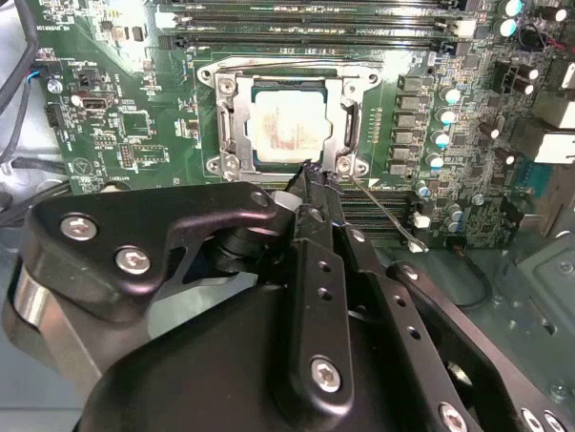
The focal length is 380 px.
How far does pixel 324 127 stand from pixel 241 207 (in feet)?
0.431

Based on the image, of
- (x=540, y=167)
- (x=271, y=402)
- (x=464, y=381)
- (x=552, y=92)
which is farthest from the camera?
(x=540, y=167)

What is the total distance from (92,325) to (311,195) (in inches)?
3.51

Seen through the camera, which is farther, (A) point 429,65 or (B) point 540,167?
(B) point 540,167

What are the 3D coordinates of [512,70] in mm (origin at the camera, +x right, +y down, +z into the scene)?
(122, -79, 202)

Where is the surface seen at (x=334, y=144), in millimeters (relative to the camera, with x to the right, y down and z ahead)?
(28, -43, 225)

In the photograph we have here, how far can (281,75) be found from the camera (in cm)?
20.7

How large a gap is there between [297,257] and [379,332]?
0.026m

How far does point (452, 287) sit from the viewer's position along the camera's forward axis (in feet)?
0.798

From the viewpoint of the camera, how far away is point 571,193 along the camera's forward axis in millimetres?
214

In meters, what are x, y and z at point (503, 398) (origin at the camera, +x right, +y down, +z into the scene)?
(0.047, 0.039, 0.081)

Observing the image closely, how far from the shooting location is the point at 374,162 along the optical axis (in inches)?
9.41

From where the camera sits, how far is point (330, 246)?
110 millimetres

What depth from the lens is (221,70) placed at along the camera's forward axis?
207 mm

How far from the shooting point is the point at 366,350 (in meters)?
0.083

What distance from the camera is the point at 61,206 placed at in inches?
2.83

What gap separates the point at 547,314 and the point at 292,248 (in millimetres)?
170

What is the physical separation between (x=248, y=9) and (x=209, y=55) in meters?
0.033

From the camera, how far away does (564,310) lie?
0.189 meters

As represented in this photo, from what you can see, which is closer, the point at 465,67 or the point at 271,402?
the point at 271,402

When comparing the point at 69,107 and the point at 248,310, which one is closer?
the point at 248,310

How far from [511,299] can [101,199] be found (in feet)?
0.760

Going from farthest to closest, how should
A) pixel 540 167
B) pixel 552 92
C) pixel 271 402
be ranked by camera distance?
pixel 540 167 → pixel 552 92 → pixel 271 402
